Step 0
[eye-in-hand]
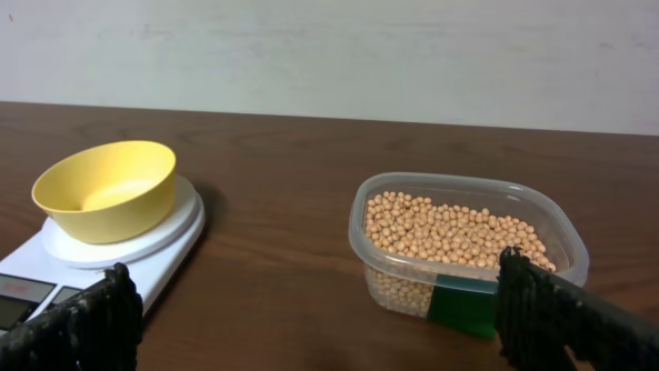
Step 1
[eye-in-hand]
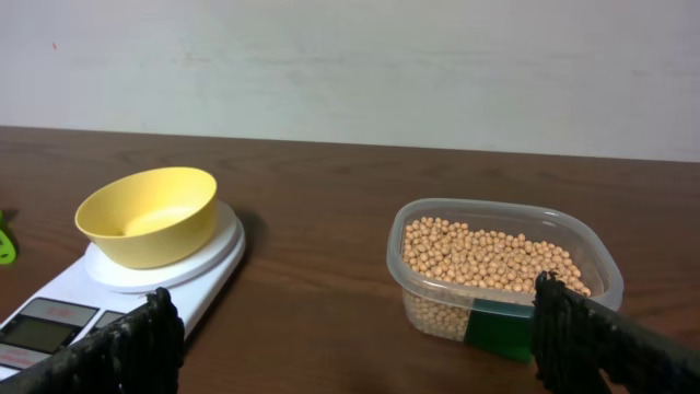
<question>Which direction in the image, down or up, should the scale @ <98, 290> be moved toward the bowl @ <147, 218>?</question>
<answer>up</answer>
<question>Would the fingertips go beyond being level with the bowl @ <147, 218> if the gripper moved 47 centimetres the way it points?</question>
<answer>yes</answer>
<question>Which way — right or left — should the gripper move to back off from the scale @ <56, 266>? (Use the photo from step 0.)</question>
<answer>right</answer>
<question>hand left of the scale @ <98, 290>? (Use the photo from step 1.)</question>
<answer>no</answer>
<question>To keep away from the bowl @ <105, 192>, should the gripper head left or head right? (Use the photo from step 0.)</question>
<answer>right</answer>
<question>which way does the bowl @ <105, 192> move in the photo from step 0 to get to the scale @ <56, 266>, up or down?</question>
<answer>down</answer>
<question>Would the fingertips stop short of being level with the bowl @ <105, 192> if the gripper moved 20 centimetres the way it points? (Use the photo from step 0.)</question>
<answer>yes</answer>
